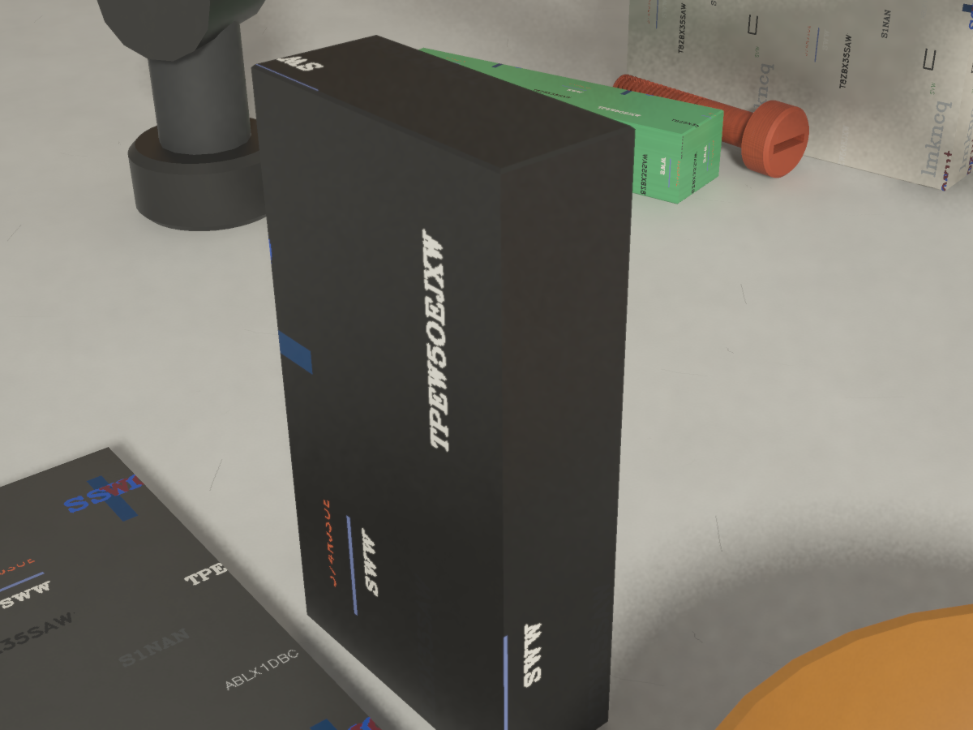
am i right that the box seen at 452,374 is further from camera than the bolt seen at 756,133
Return a boolean. Answer: False
quick check: point 532,330 or point 647,19 closer to cam? Reply in plain English. Answer: In this photo, of point 532,330 and point 647,19, the one closer to the camera is point 532,330.
Which is the more faraway one, point 150,150 or point 624,536? Reply in plain English. Answer: Of point 150,150 and point 624,536, the more remote from the camera is point 150,150.
Identify the one closer to the camera: point 51,469 or point 541,260. Reply in plain English. Answer: Between point 51,469 and point 541,260, the one that comes first in depth is point 541,260.
